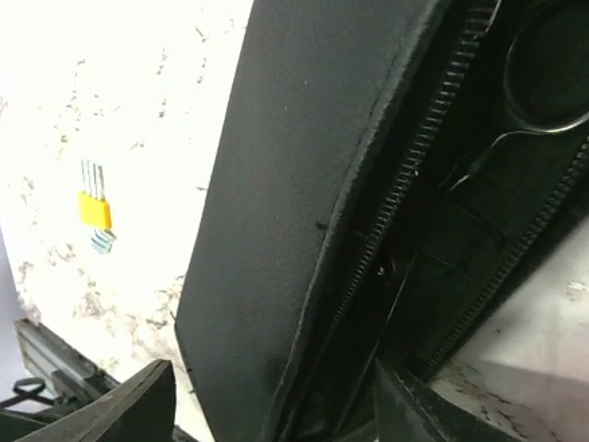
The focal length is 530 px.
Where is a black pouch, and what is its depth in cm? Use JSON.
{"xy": [427, 125], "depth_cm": 10.1}
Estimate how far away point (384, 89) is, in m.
0.100
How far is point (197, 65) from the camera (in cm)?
21.4
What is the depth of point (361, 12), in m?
0.103
